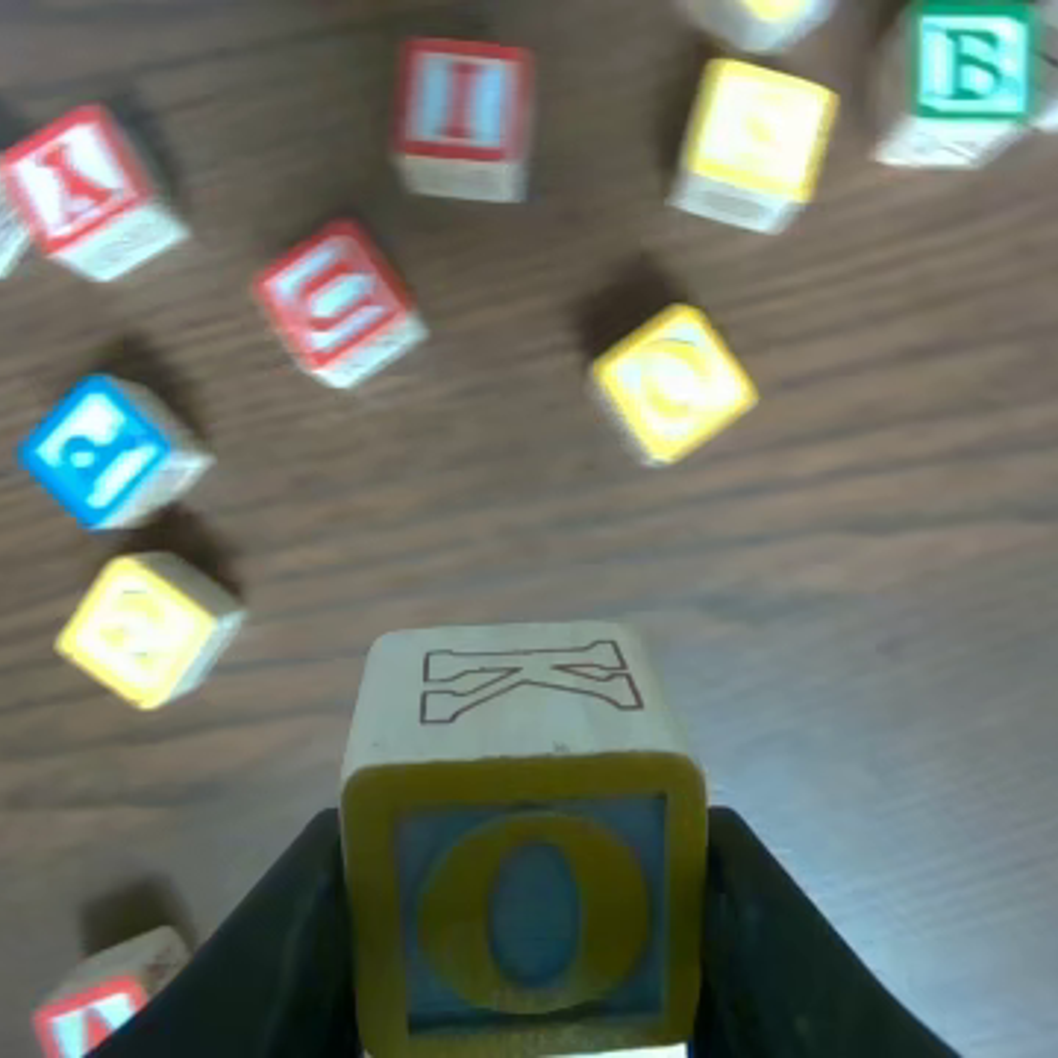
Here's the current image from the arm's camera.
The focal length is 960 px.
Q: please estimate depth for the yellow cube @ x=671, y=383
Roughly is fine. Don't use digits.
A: twenty-four centimetres
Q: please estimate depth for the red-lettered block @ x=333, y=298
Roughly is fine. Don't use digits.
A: twenty-four centimetres
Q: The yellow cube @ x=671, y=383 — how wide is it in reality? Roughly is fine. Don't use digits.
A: three centimetres
